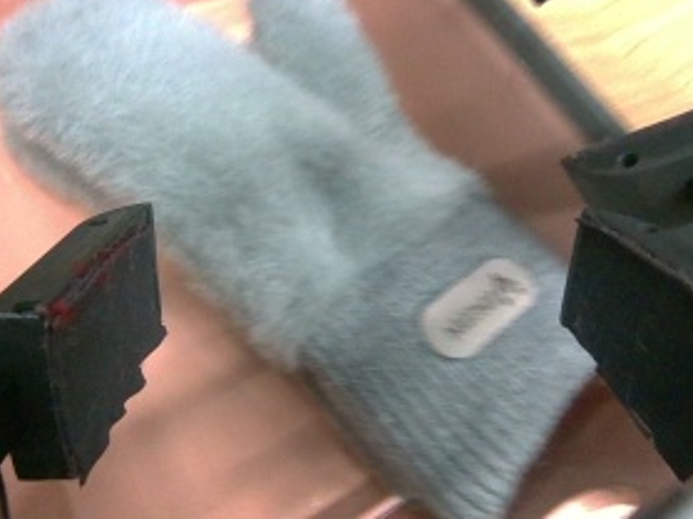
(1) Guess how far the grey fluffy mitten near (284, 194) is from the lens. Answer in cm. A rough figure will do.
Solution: It's 15 centimetres away.
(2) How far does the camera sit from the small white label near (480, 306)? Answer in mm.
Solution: It's about 142 millimetres away.
